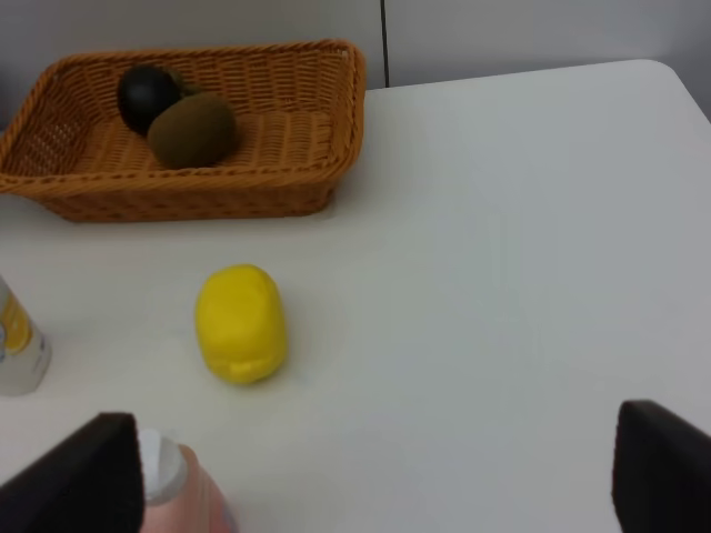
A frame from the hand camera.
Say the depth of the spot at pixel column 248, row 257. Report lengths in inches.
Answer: That's 20.7 in.
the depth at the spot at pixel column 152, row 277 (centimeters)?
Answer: 51.9 cm or so.
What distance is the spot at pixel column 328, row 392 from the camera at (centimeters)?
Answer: Looks like 43.8 cm.
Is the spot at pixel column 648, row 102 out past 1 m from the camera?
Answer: no
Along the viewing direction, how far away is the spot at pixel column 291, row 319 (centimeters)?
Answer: It's 48.0 cm away.
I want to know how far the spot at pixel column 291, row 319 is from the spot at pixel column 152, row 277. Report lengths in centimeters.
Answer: They're about 12.0 cm apart.
